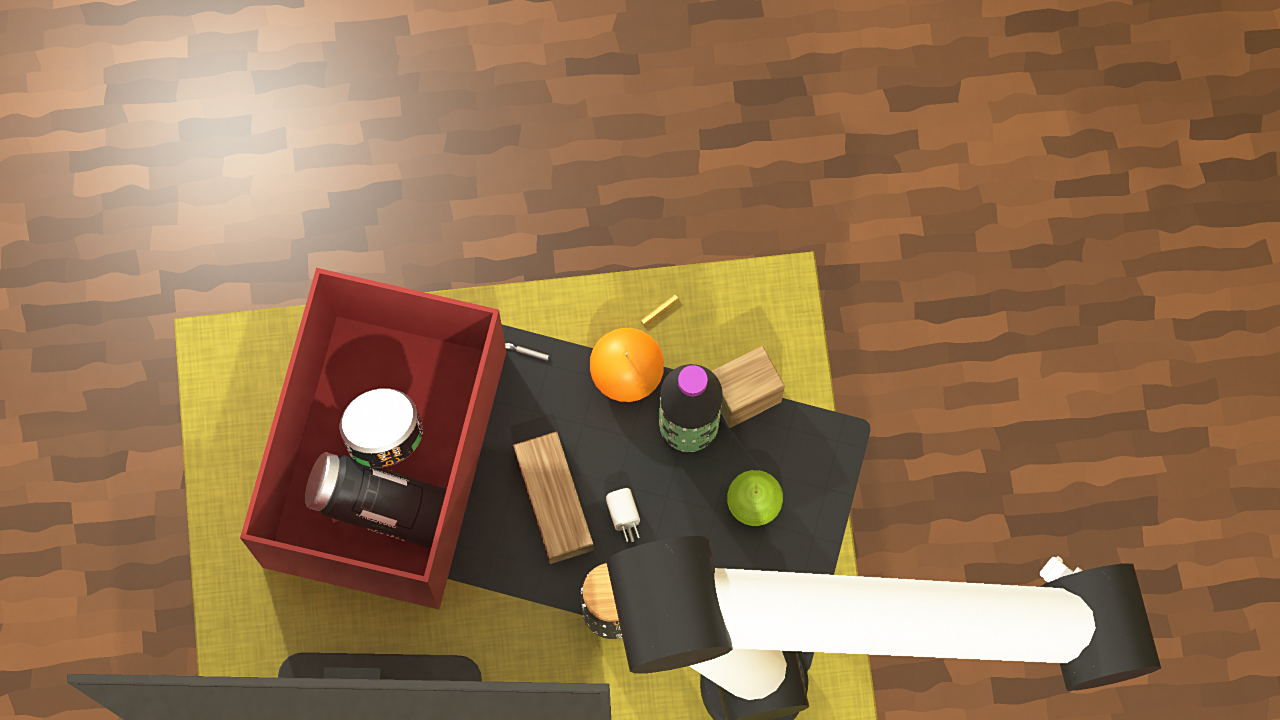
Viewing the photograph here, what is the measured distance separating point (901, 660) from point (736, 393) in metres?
0.87

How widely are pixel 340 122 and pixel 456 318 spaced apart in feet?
3.41

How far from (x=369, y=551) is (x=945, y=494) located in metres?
1.06

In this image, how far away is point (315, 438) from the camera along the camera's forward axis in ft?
9.38

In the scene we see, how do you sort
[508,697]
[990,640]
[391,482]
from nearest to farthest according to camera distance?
[990,640] → [508,697] → [391,482]

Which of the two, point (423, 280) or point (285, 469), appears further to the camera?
point (423, 280)

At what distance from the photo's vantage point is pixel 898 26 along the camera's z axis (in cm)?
378.8

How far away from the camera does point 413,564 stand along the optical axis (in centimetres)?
282.2

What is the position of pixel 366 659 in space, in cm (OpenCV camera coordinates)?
(-29.6, 32.4, 278.8)

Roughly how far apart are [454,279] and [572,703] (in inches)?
51.34

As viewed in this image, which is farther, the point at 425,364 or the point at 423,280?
the point at 423,280

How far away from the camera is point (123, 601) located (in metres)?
3.56

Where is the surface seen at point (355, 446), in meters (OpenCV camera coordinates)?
(-0.301, 0.092, 2.731)

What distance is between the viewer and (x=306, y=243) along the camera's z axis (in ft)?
12.13

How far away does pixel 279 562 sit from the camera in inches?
108.53

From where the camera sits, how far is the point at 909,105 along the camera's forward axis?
3.76 metres

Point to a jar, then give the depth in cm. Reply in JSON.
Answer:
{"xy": [375, 499], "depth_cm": 274.4}

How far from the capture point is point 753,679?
2508mm

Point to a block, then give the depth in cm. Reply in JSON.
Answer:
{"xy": [553, 497], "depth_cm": 280.7}
